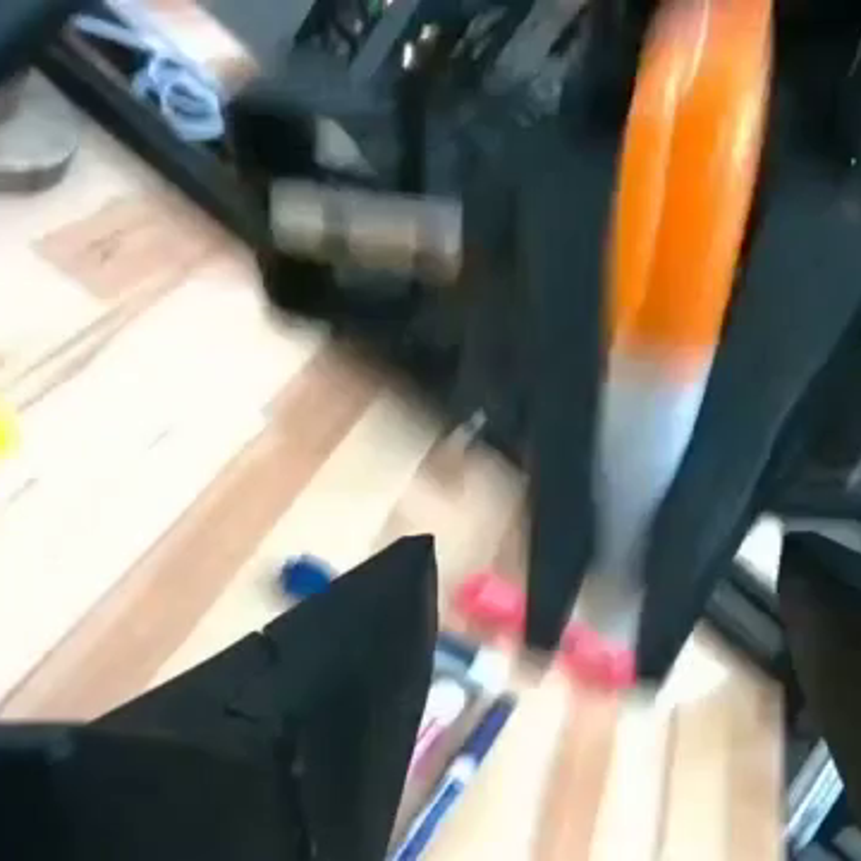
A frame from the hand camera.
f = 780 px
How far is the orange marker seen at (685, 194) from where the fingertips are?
5.2 cm
